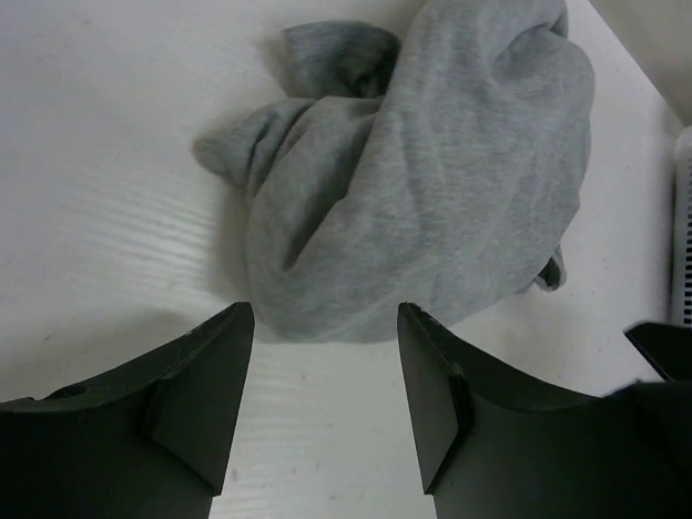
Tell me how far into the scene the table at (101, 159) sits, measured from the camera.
Around 15.5 centimeters.
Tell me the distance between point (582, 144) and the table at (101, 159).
It comes to 26.5 centimeters.
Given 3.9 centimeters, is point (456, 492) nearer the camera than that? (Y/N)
N.
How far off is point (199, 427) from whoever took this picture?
About 9.6 centimeters.
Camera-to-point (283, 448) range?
That's 19.6 centimeters.
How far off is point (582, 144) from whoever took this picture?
It's roughly 27.1 centimeters from the lens.
